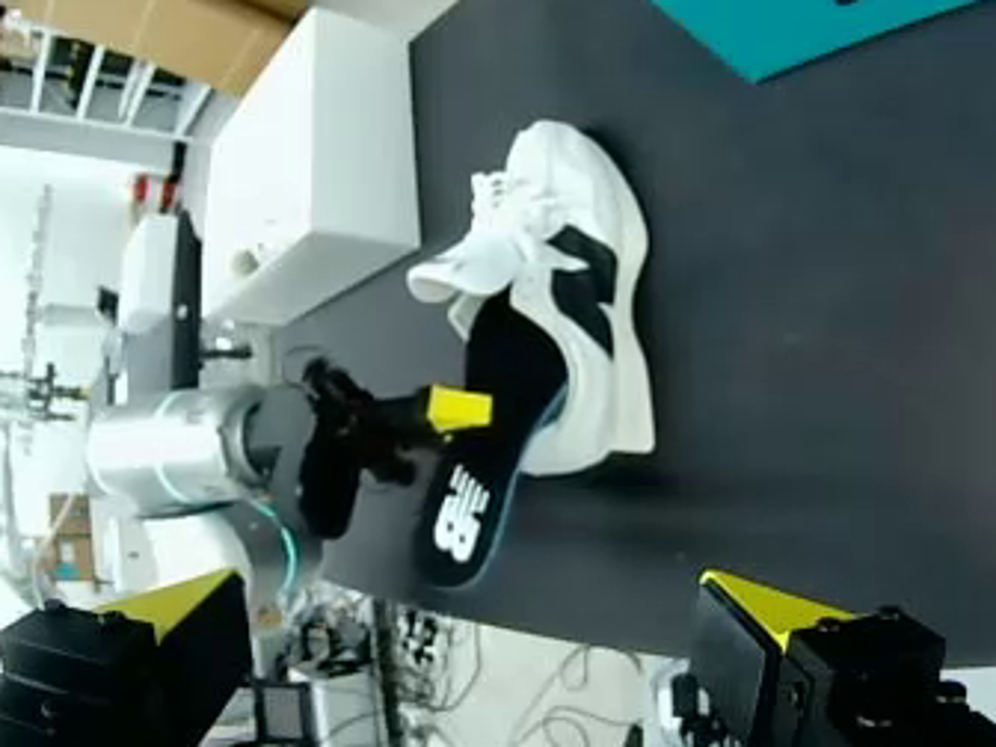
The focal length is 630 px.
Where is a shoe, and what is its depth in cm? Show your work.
Position in the image: (561, 238)
Edge pixels: (482, 177), (651, 448)
Apparent size = √((651 - 482)² + (448 - 177)²) = 319 px
Physical size ≈ 25.1 cm
Distance from the camera = focal length × physical size / apparent size = 630 × 25.1 / 319 = 49.6 cm
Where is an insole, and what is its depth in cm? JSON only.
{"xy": [514, 360], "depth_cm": 43.6}
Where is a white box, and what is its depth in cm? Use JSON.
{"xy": [309, 211], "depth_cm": 60.6}
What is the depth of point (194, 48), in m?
3.15
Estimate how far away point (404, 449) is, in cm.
45.8
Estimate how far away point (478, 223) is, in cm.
46.5
